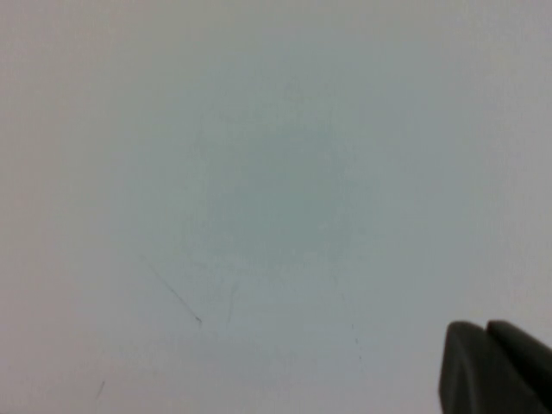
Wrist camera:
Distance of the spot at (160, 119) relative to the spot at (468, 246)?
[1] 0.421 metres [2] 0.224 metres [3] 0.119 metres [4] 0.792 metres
2

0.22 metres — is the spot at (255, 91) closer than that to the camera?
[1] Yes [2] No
2

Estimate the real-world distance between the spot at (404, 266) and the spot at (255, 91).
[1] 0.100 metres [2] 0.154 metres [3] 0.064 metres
2

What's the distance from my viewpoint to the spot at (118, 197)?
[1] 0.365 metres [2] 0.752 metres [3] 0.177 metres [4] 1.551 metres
1

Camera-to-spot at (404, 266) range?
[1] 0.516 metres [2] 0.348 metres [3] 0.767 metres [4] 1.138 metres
2

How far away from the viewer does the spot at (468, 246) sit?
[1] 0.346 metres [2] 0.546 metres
1

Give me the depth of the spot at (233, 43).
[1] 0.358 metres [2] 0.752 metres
1

